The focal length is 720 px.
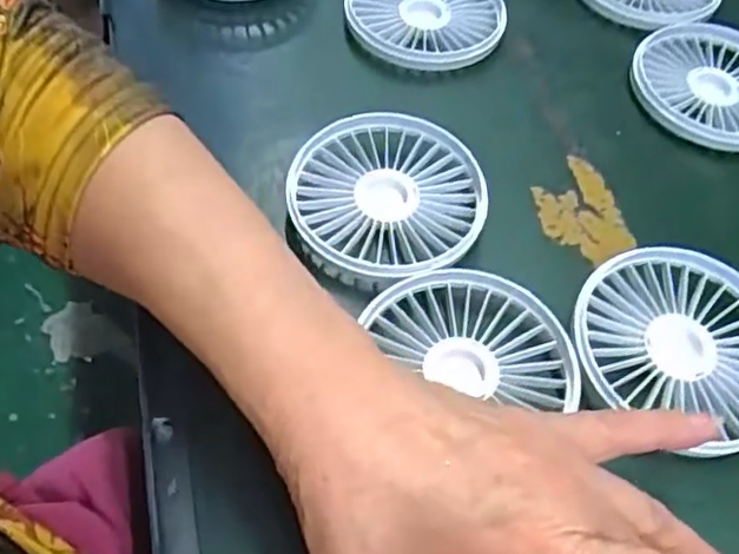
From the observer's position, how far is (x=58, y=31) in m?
0.268

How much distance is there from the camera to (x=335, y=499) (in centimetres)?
19.9

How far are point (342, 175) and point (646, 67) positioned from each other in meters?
0.194

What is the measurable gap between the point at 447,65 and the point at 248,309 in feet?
0.738

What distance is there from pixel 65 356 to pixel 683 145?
3.063 ft

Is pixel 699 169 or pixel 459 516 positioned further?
pixel 699 169

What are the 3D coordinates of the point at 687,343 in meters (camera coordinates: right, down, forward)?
(0.131, 0.027, 0.298)

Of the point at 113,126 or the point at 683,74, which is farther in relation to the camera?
the point at 683,74

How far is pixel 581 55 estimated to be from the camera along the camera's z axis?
416 mm

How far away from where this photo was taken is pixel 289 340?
0.217 m

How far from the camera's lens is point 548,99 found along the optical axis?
1.284ft

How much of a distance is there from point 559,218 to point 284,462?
19.7 centimetres

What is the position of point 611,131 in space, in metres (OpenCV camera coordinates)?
(0.127, -0.077, 0.381)

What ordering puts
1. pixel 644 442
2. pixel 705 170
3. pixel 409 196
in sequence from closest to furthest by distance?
1. pixel 644 442
2. pixel 409 196
3. pixel 705 170

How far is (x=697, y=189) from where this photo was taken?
368mm

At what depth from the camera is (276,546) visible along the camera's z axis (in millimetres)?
251

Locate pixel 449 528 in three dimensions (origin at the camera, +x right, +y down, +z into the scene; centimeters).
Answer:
(2.1, 6.7, 19.2)

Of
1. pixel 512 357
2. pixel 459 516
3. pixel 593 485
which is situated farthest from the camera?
pixel 512 357

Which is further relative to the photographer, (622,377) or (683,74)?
(683,74)

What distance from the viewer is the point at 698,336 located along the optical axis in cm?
30.0

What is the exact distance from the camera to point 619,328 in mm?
299

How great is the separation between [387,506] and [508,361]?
109mm
